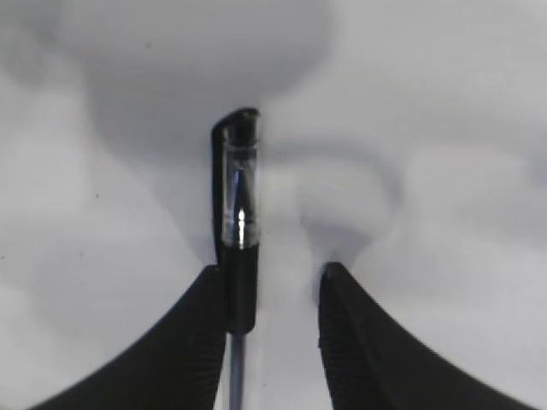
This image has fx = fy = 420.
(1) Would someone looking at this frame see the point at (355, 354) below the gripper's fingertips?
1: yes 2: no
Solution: 1
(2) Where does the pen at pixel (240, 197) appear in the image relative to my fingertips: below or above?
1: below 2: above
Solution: 2
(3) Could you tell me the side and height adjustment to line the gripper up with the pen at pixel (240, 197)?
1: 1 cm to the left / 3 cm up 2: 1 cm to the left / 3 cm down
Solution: 1
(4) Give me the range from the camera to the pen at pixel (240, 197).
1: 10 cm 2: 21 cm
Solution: 1
